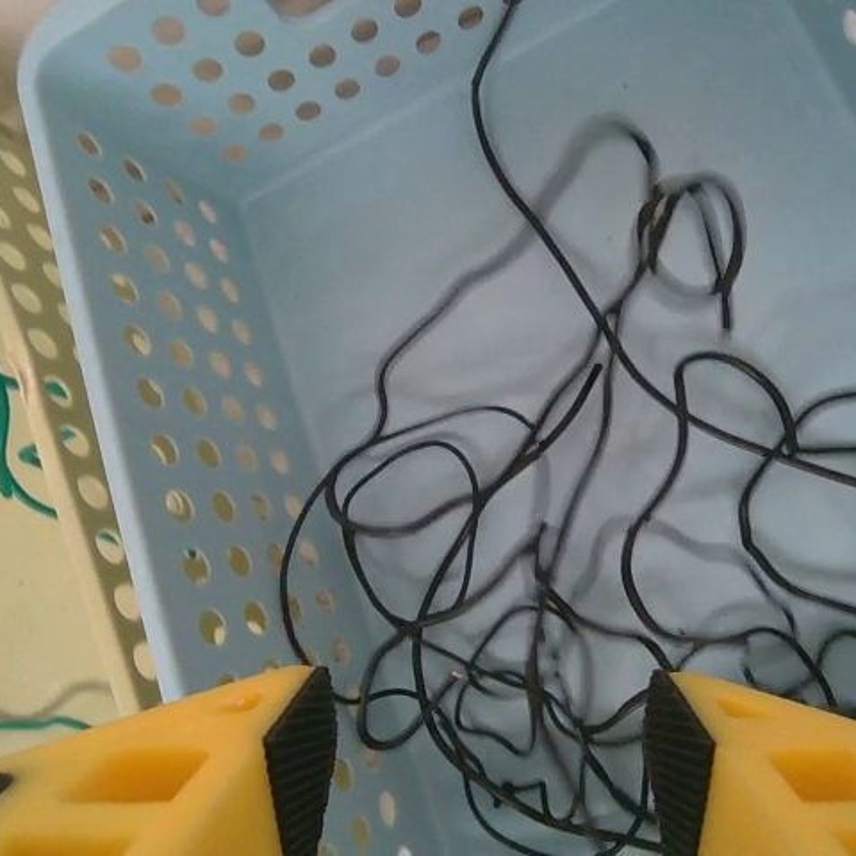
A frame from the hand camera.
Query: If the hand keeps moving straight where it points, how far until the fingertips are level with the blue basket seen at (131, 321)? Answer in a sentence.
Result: The along-axis distance from the fingertips to the blue basket seen at (131, 321) works out to 10.2 cm.
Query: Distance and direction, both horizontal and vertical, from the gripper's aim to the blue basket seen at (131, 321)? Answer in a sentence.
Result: The horizontal and vertical correction to target the blue basket seen at (131, 321) is 9.1 cm left and 2.1 cm up.
